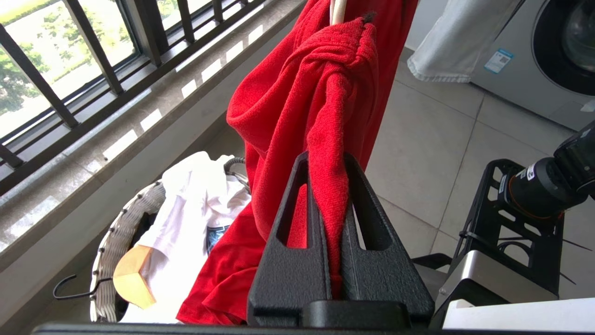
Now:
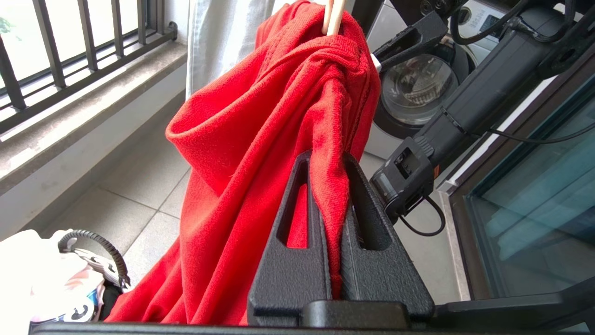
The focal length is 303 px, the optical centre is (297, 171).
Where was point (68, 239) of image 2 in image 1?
[230, 164]
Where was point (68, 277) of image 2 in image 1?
[231, 196]
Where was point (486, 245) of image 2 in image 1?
out of view
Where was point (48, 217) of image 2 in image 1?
[206, 138]
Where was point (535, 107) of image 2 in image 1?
out of view
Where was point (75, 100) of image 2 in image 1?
[228, 34]
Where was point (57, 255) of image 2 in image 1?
[223, 176]
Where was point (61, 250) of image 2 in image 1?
[226, 172]
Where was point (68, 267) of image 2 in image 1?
[230, 187]
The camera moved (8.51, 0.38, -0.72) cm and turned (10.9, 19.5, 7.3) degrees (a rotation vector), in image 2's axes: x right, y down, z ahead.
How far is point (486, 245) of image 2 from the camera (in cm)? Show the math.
Same point in image 1: out of view, so can't triangulate
Estimated depth ≈ 138.1 cm
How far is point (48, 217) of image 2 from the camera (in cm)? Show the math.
Same point in image 1: (206, 138)
Lens distortion: small
Corrected for the turn = (206, 138) rotated by (-10.9, -19.5, -7.3) degrees = (75, 217)
Parallax in x = 75 - 48 = 27 px
Pixels from centre = 75 - 297 = -222 px
Depth = (focal length * move right - pixels from centre * move ahead) / parallax = (303 * 8.51 - (-222) * (-0.72)) / 27 = (2578.53 - 159.84) / 27 = 2418.69 / 27 = 89.6 cm
